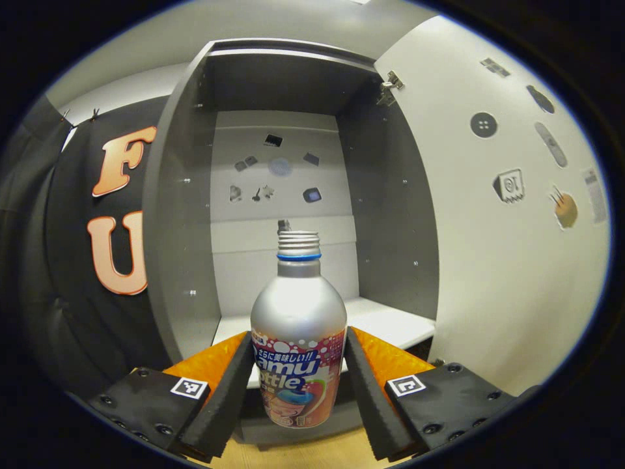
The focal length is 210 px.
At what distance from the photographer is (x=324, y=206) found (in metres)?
0.522

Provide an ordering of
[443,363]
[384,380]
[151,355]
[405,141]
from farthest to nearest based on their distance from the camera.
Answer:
[151,355]
[405,141]
[443,363]
[384,380]

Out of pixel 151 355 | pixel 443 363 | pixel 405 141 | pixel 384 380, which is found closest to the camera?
pixel 384 380

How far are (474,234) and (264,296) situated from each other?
0.814 feet

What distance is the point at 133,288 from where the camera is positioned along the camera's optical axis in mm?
486

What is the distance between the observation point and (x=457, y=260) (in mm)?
228

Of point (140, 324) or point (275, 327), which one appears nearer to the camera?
point (275, 327)

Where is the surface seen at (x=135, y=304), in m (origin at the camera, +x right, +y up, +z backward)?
(-0.595, -0.270, -0.476)

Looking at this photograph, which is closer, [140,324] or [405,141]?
[405,141]

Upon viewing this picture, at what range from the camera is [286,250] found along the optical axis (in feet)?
0.376

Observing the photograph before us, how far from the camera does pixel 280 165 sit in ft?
1.624

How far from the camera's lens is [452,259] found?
237mm

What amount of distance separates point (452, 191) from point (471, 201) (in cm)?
3.4

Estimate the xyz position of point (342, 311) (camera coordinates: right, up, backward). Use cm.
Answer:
(1.8, -5.1, -11.5)

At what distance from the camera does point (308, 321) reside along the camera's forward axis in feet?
0.327

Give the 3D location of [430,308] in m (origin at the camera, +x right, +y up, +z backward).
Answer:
(0.190, -0.130, -0.273)

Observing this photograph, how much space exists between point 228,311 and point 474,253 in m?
0.465

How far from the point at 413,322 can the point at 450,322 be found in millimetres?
66

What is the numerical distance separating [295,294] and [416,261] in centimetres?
28.5

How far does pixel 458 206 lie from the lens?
223mm

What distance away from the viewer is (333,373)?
4.25 inches

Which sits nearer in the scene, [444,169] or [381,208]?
[444,169]

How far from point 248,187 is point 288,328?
423 millimetres
